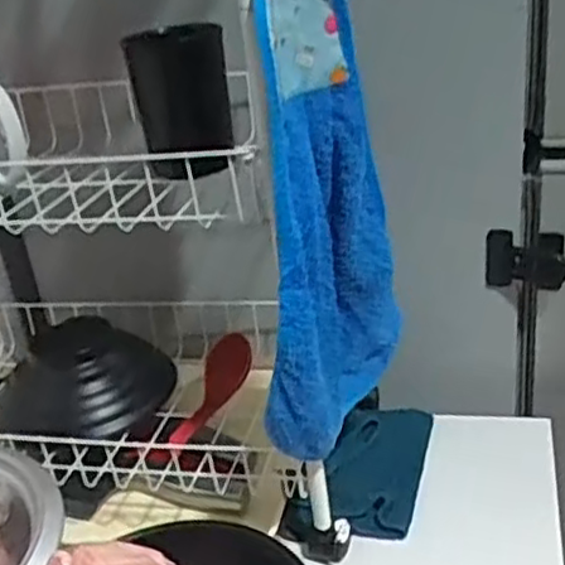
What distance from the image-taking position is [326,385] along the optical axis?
0.545 metres

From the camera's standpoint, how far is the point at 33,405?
72.0 centimetres

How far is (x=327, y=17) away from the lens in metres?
0.488

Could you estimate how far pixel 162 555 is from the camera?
55.0 cm

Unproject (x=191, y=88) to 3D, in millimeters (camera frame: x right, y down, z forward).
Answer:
(-65, -138, 605)

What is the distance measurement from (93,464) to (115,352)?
125 mm

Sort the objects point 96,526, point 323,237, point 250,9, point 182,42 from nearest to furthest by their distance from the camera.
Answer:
point 250,9 → point 323,237 → point 182,42 → point 96,526

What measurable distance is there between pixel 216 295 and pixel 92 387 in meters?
0.141

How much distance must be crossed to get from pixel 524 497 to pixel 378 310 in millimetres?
329

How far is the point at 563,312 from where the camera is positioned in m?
0.747

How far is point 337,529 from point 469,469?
22.2cm

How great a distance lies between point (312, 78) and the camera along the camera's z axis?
0.502 meters

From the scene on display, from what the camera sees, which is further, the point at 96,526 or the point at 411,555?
the point at 411,555

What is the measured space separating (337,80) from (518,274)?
0.290 metres

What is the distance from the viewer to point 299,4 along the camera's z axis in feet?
1.576

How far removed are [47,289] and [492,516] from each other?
50.5cm

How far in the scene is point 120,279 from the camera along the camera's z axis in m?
0.800

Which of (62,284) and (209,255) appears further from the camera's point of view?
(62,284)

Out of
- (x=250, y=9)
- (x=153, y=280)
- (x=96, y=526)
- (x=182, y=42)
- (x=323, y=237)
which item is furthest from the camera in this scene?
(x=153, y=280)

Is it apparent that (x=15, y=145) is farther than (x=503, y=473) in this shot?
No

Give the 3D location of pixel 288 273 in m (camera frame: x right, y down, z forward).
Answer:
(0.003, -0.005, 0.488)

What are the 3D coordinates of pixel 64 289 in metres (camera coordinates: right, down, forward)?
(-0.219, 0.007, 0.848)

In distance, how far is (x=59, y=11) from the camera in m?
0.724
